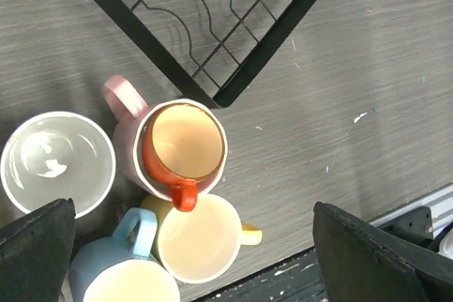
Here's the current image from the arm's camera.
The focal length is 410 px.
Operator: Would 'it's to the right of the yellow mug at column 203, row 234' be a correct hint for locating the pink mug at column 128, row 106 in this photo? Return JSON.
Robot: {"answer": "no"}
Operator: Counting objects from the left edge of the photo, would the yellow mug at column 203, row 234 be counted before the light blue mug at column 126, row 294? Return JSON.
Robot: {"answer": "no"}
Operator: To centre the light blue mug at column 126, row 294 in a zoomed-in view, which direction should the image itself be dragged, right or left? Return JSON.
Robot: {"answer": "right"}
Operator: With pixel rows counted downward from the top edge, which has the smaller row number, the pink mug at column 128, row 106 or the light blue mug at column 126, row 294? Return JSON.
Robot: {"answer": "the pink mug"}
Operator: If the image is covered over from the bottom upward, is the light blue mug at column 126, row 294 hidden before the pink mug at column 128, row 106? Return JSON.
Robot: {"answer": "yes"}
